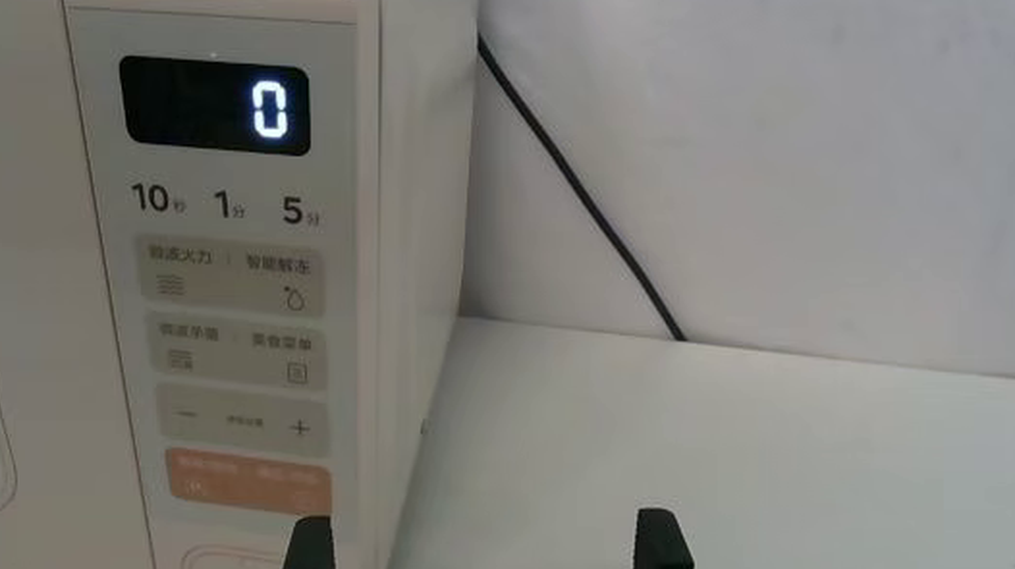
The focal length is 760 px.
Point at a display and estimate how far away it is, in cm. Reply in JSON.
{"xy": [190, 105], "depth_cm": 20.6}
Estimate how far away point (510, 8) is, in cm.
46.2
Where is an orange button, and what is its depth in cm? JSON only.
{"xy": [203, 477], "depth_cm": 26.4}
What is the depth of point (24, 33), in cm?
20.3
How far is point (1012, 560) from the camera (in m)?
0.376
